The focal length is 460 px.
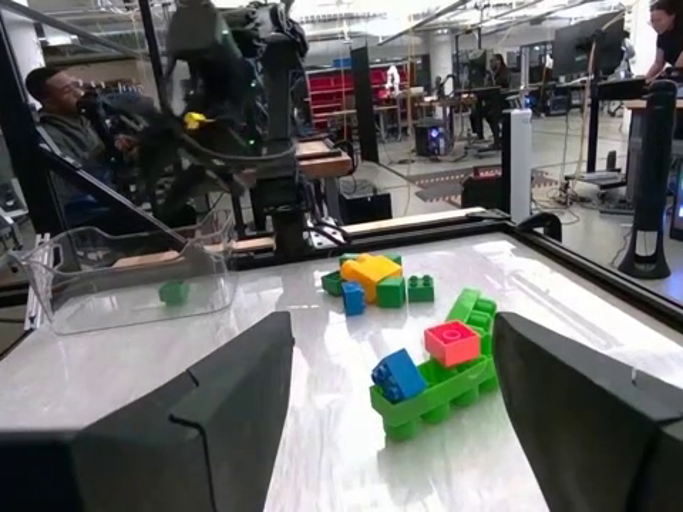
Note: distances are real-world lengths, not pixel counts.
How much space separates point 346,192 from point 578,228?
2.155 metres

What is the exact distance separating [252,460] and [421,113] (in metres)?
4.790

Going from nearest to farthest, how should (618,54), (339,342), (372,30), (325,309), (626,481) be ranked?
(626,481)
(339,342)
(325,309)
(618,54)
(372,30)

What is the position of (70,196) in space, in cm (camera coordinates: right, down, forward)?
(-42.8, -9.3, 73.1)

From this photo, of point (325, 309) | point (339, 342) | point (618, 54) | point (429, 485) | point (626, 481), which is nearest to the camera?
point (626, 481)

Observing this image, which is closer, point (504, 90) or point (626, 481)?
point (626, 481)

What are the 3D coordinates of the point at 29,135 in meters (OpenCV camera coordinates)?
(-0.450, -0.173, 0.665)

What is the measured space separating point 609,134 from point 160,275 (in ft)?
16.235

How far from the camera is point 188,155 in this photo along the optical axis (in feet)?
1.741

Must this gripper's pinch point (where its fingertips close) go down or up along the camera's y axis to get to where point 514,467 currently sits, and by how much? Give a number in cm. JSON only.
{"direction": "down", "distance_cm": 12.6}

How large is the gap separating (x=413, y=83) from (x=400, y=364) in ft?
14.901

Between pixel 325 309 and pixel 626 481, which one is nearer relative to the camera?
pixel 626 481

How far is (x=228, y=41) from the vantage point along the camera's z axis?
483 millimetres

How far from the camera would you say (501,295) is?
0.569m

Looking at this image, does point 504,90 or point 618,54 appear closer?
point 618,54

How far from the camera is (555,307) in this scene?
0.521 metres

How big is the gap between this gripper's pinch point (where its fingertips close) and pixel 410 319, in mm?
434

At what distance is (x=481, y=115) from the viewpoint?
14.592ft

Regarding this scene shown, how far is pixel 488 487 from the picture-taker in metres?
0.300

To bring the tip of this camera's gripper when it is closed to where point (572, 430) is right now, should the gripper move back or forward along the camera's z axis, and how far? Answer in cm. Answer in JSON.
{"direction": "back", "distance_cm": 3.4}

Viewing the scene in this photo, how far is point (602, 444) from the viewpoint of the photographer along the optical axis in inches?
2.66

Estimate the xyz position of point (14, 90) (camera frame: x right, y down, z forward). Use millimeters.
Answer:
(-456, -232, 644)

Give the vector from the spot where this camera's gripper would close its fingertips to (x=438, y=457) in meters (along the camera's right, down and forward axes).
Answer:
(0.058, 0.126, 0.220)

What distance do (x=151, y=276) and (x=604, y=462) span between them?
623 millimetres

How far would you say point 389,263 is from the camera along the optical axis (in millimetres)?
612

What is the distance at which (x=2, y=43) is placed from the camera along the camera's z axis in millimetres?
625

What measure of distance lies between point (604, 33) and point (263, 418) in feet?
14.388
